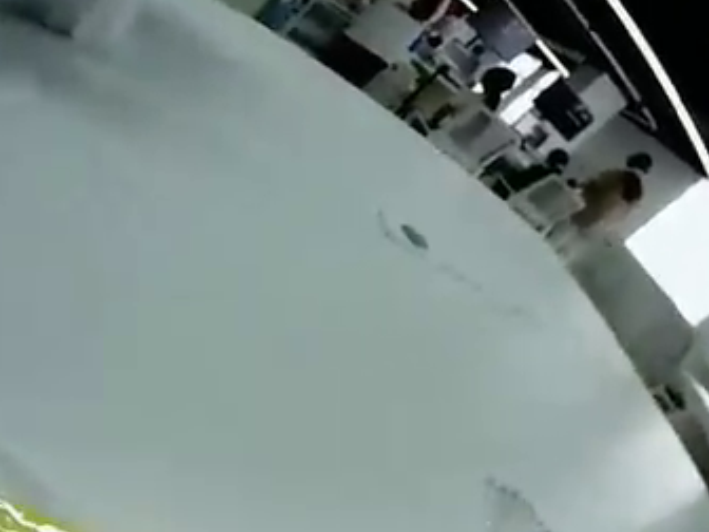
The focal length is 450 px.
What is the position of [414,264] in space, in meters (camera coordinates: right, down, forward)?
(0.060, -0.001, 0.447)

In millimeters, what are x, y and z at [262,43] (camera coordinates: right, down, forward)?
(-189, -391, 717)

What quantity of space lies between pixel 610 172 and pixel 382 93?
1.946 m

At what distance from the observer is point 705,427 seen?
4.996ft

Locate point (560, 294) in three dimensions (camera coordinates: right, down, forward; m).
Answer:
(0.404, 0.051, 0.817)

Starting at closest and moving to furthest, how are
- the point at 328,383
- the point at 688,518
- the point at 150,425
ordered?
the point at 150,425
the point at 328,383
the point at 688,518

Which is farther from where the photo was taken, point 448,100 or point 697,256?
point 697,256

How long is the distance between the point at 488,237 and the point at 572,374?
0.298 m

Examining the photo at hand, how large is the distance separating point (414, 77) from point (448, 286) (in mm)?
2903

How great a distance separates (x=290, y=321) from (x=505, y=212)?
894 mm

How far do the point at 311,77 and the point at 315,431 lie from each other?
68.3 cm

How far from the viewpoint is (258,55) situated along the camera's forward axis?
642mm

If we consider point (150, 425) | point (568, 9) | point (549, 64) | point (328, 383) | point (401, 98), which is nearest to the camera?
point (150, 425)

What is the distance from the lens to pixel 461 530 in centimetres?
21.2

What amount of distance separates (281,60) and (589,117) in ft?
11.254

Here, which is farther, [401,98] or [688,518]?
[401,98]

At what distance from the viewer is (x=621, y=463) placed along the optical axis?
412mm

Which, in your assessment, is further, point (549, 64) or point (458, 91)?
point (549, 64)

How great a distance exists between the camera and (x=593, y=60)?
17.503 ft

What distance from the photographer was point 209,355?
211 millimetres

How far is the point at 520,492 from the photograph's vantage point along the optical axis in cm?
26.7

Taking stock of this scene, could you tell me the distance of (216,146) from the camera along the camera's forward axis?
1.194 feet

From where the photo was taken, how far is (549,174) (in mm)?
2920
